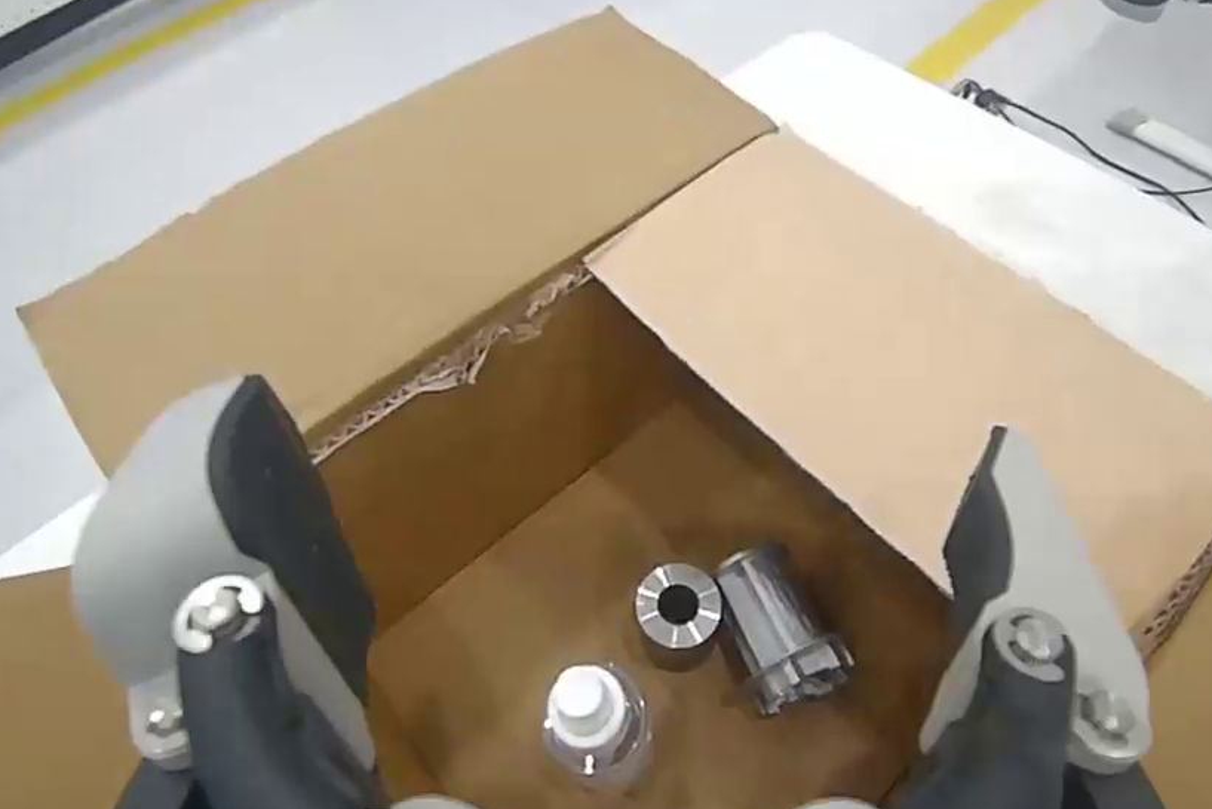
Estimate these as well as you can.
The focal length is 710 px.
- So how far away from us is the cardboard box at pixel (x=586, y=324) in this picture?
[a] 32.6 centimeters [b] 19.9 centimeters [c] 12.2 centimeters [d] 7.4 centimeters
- a
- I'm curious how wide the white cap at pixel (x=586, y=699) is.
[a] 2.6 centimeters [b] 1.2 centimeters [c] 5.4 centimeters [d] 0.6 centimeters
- a
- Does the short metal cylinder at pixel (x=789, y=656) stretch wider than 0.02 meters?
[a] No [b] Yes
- b
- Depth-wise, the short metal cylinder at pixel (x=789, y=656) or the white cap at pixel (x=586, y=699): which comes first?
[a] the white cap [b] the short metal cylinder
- a
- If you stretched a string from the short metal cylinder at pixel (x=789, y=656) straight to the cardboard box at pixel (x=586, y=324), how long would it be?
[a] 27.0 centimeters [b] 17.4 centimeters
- b
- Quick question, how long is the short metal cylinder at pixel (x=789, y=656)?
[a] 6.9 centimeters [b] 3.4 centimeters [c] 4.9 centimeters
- a
